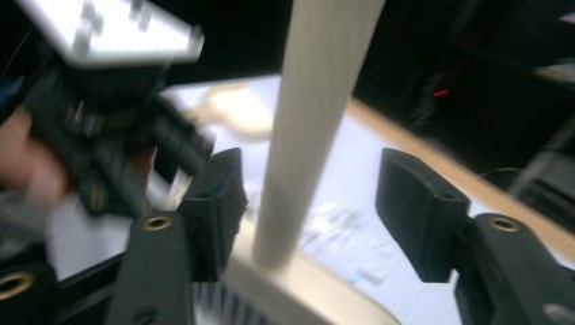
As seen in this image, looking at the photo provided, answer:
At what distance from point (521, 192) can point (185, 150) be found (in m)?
1.793

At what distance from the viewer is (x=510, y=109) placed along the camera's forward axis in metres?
1.518

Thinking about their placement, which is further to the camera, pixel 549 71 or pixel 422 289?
pixel 549 71

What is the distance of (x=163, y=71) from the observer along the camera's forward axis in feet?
0.609

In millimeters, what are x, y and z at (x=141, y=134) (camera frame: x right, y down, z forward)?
(-92, -18, 187)

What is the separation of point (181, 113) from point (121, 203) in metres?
0.075

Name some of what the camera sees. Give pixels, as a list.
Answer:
- handle (308,129)

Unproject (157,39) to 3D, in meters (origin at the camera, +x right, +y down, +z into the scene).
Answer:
(-0.071, -0.067, 0.161)

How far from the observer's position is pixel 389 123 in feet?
1.944

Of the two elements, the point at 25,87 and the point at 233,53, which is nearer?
the point at 25,87

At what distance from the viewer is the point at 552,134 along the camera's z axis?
1351mm

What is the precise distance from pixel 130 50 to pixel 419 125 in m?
2.026

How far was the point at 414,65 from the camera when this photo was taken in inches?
65.09

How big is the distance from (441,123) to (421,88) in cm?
28.7

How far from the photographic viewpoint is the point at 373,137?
0.524 metres

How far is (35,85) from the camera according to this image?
0.149 m

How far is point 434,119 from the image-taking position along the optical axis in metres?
1.911

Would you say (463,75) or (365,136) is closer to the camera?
(365,136)
